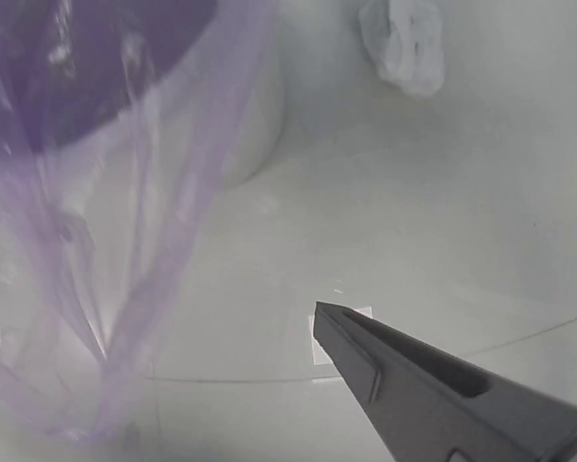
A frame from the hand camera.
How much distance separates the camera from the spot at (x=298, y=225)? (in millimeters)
334mm
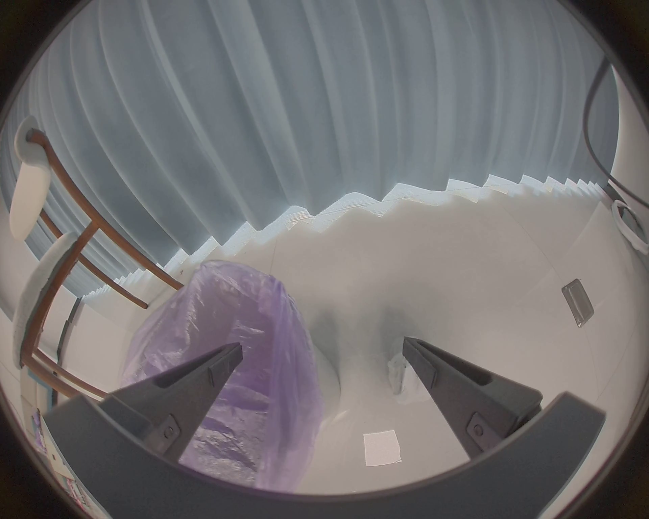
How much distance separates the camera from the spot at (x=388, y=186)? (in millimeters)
521mm
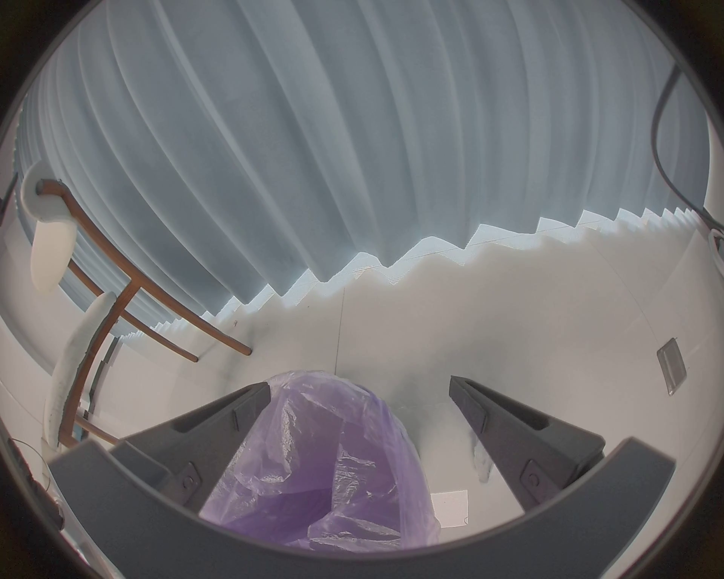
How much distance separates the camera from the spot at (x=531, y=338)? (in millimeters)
302mm
